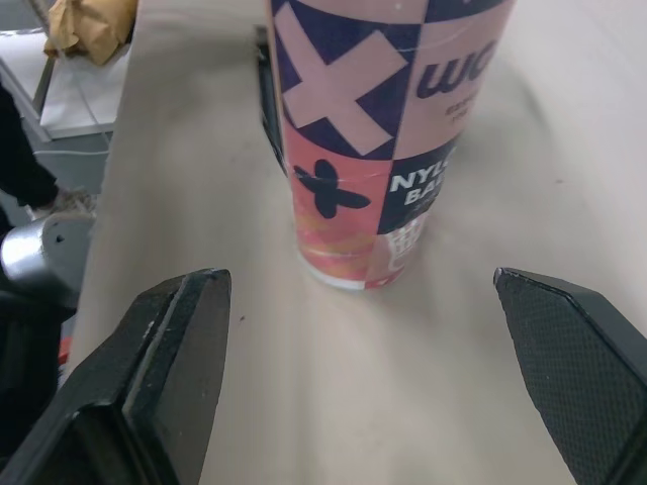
[request] Tell me the distance from the camera to the spot at column 430, row 247.
(A) 32.8 cm (B) 21.3 cm (C) 50.4 cm
[reply] (B)
[request] From the camera, how far is the spot at column 157, row 330?
(A) 13.3 cm (B) 6.5 cm (C) 27.4 cm (D) 3.1 cm
[reply] (B)
[request] Give me the range from the camera to the spot at column 572, row 447.
(A) 1.9 cm (B) 1.0 cm (C) 7.1 cm (D) 3.7 cm
[reply] (C)
